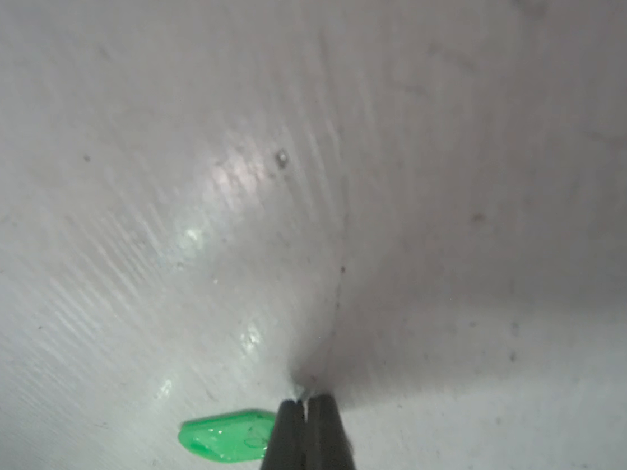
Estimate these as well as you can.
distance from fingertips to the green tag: 0.033 meters
